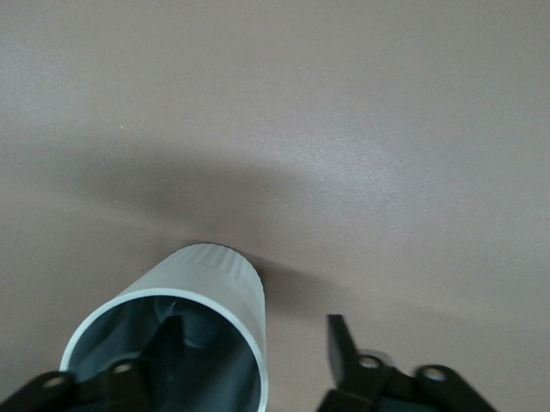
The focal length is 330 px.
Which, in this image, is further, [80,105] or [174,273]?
[80,105]

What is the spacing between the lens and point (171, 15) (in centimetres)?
19.8

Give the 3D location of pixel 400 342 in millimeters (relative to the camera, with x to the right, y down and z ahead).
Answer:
(84, 92, 224)

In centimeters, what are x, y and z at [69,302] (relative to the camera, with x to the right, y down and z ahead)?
(-13.8, 6.3, 21.8)

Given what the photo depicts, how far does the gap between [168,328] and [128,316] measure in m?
0.047

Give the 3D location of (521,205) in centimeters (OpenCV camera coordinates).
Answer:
(15.8, -0.1, 21.4)

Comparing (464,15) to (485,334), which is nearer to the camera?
(464,15)

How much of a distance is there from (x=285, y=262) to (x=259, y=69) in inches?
4.79

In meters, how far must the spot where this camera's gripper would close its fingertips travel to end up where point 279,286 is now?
0.057

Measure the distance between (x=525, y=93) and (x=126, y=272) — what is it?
278mm

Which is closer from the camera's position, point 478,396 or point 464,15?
point 478,396

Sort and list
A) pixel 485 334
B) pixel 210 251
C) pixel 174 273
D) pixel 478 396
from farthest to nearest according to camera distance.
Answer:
1. pixel 485 334
2. pixel 210 251
3. pixel 174 273
4. pixel 478 396

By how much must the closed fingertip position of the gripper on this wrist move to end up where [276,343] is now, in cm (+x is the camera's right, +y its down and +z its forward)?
(1.0, 3.2, 6.0)

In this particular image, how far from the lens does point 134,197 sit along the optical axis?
21.1cm

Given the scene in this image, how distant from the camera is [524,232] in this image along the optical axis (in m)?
0.216

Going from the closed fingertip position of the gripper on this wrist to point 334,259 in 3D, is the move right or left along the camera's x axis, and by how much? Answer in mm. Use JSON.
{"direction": "right", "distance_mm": 48}

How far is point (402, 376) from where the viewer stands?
0.111m

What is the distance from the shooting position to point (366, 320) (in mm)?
222

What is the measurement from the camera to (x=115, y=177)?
0.209 m

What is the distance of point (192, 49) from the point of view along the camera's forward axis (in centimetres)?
20.1

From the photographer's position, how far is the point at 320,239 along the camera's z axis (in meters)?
0.215

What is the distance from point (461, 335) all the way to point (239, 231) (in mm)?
166

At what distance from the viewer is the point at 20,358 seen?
0.730 ft

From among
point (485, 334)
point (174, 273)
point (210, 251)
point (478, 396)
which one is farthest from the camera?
point (485, 334)

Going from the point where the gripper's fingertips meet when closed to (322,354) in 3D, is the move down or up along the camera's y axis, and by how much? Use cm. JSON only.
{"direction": "down", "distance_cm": 4.0}

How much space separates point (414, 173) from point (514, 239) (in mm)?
81

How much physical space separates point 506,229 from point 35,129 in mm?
307
